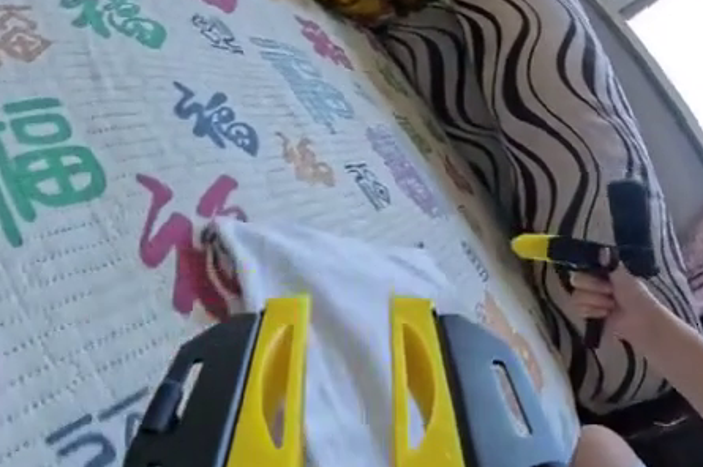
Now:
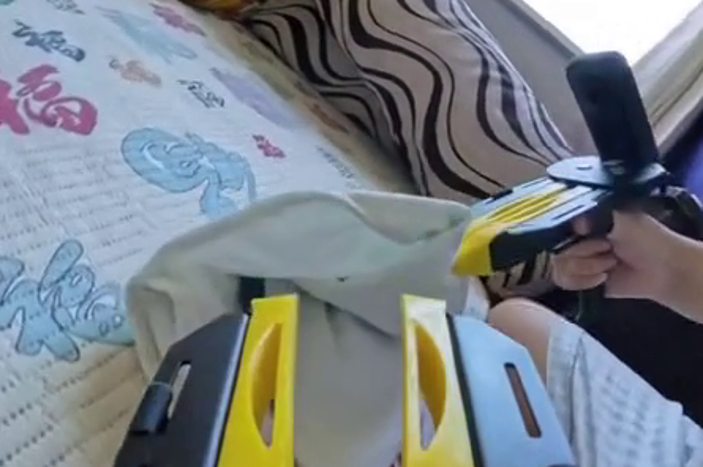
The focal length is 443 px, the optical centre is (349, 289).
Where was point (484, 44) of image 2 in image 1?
[631, 139]
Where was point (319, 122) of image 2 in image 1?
[450, 181]
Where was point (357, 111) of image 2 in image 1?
[483, 164]
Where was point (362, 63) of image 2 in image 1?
[509, 133]
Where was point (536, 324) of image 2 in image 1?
out of view
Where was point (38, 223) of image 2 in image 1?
out of view
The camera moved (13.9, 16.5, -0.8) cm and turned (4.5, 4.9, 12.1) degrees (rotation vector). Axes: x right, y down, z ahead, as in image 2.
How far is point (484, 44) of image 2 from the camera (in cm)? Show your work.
Same point in image 1: (631, 139)
Lens distortion: too large to triangulate
Depth by eye ≈ 79.5 cm
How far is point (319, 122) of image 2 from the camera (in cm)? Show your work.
Same point in image 1: (450, 181)
Lens distortion: too large to triangulate
Depth by eye ≈ 78.1 cm
